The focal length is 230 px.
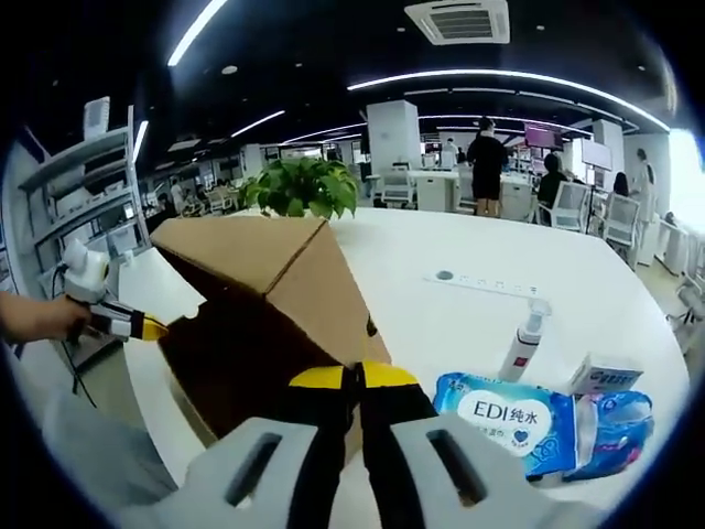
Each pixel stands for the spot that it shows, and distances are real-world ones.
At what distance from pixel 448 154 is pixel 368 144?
200.2 cm

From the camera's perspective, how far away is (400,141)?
486.8cm

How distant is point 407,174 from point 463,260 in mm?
2832

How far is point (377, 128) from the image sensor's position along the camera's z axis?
16.363 feet

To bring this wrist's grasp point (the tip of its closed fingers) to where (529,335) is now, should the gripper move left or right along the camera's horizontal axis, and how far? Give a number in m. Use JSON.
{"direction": "right", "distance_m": 0.172}

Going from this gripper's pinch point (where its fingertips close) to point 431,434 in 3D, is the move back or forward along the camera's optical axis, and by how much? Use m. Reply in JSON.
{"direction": "back", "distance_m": 0.076}

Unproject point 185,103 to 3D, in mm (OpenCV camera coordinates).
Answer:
(-2918, -2747, 2524)

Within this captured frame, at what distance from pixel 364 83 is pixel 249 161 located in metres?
3.792

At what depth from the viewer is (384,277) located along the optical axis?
1.704 ft

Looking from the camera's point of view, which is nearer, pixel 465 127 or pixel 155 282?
pixel 155 282

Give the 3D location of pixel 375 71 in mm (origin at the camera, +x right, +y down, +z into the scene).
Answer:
(386, -3329, 3062)

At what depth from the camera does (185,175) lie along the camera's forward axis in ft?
15.719

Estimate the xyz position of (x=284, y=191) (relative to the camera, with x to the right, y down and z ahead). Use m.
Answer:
(-0.193, -0.196, 0.616)

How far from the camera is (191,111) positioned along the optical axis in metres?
2.940

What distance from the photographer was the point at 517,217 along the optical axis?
234.4 cm

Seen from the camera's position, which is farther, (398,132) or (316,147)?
(316,147)

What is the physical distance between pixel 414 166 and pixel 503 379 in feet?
18.213

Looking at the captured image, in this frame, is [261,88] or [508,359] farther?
[261,88]

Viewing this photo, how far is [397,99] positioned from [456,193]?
11.047 ft

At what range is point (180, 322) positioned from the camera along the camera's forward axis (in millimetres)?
271

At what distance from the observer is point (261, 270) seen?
0.253ft

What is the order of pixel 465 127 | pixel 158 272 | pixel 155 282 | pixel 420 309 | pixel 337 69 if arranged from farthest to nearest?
pixel 465 127, pixel 337 69, pixel 158 272, pixel 155 282, pixel 420 309

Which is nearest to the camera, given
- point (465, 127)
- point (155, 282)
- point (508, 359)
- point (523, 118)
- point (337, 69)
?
point (508, 359)

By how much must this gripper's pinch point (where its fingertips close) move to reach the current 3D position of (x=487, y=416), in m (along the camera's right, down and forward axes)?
(0.119, 0.096, 0.032)

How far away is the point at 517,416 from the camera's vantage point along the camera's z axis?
146 millimetres

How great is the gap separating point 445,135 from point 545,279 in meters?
6.543

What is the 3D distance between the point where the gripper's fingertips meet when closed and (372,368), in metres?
0.027
